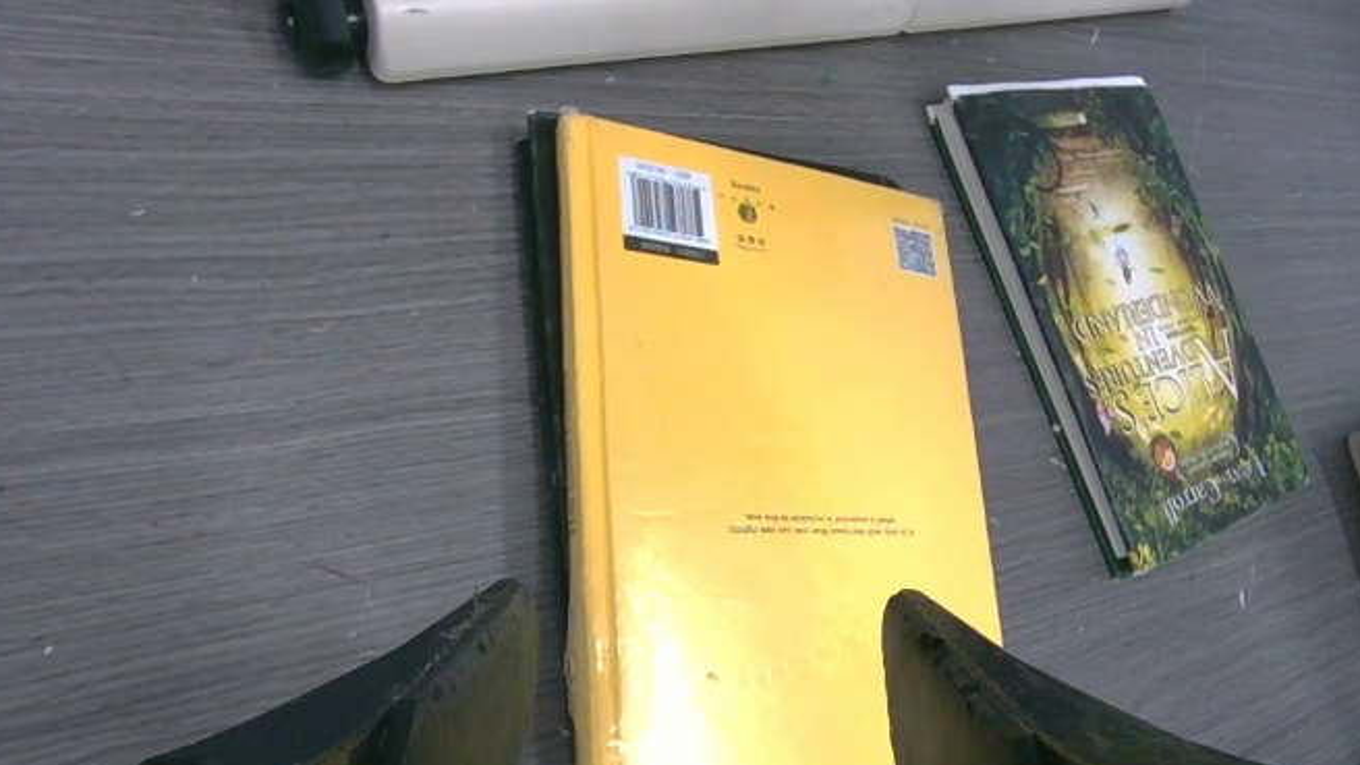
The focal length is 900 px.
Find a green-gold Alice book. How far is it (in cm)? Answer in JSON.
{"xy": [1176, 436], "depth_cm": 39.9}
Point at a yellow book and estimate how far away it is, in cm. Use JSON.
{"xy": [774, 446], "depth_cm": 27.7}
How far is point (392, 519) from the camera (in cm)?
25.3
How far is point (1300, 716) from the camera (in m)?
0.42
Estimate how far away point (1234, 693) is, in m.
0.40
